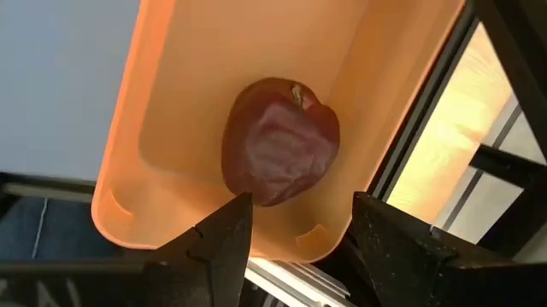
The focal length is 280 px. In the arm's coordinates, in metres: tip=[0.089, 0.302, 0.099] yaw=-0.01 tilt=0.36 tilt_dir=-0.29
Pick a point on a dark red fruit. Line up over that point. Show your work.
Dark red fruit: pixel (282, 132)
Going straight down, the gripper lands at: (267, 157)
Gap right in the image ~ 0.009 m
Gap up in the image ~ 0.012 m
Image right, in the arm's axes = (cos(yaw), sin(yaw)) = (cos(-0.01), sin(-0.01)) = (1.000, -0.010)
Image up, in the arm's axes = (-sin(yaw), cos(yaw)) = (0.010, 1.000)
Move = gap right * image right + gap up * image up = 0.009 * (1.000, -0.010) + 0.012 * (0.010, 1.000) = (0.009, 0.012) m
Goal = tip + move = (0.089, 0.302) + (0.009, 0.012) = (0.098, 0.314) m
Length of the move = sqrt(0.009**2 + 0.012**2) = 0.015 m
Lined up before moving (within 0.02 m)? 0.015 < 0.02, so yes
